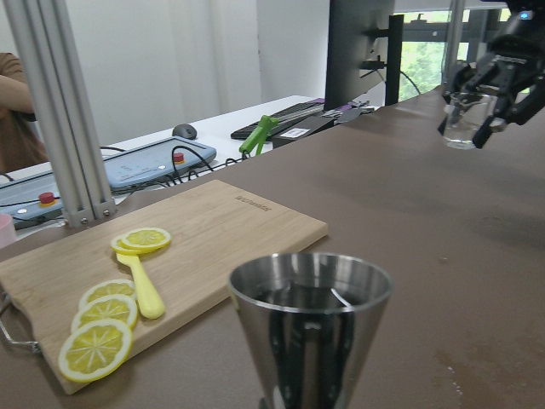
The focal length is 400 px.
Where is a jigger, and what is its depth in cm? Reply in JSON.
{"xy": [307, 361], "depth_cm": 14.4}
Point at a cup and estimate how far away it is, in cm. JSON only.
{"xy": [470, 108], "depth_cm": 49.1}
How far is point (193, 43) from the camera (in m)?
2.546
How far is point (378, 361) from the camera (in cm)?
33.2
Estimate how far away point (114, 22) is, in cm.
234.3
